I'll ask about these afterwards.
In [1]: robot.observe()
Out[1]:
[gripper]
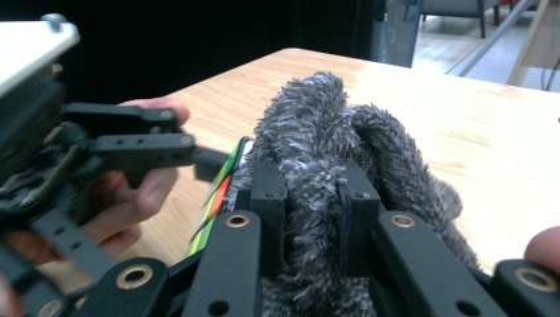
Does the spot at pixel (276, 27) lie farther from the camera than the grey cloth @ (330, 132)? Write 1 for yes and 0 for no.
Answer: 1
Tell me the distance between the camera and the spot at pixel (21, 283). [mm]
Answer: 106
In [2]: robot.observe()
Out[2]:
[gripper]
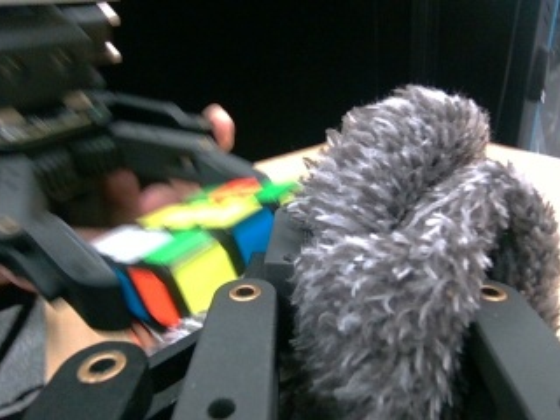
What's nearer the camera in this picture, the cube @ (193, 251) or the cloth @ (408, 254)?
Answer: cloth
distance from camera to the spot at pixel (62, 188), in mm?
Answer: 173
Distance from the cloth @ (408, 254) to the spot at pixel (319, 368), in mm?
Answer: 26
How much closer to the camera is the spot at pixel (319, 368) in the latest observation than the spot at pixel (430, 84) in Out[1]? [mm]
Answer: 395
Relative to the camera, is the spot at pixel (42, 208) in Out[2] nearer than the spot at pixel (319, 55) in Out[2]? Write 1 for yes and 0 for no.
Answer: 1
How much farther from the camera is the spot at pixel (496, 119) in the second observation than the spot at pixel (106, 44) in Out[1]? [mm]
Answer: 450
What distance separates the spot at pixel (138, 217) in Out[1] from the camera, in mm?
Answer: 185
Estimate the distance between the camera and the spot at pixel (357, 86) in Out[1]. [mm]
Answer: 483
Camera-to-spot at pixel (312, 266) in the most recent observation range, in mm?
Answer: 70
